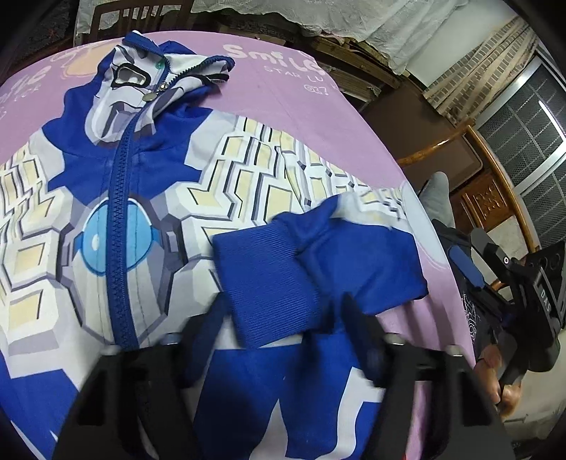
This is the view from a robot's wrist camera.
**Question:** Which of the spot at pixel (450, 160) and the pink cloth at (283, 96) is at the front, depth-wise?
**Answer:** The pink cloth at (283, 96), it seems.

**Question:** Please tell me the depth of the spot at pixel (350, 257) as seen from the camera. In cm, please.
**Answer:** I'd estimate 14.7 centimetres.

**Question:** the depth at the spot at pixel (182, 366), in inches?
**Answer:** Depth: 2.4 inches.

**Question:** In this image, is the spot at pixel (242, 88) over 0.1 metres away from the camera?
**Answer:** Yes

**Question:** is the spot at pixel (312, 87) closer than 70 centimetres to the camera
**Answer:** Yes

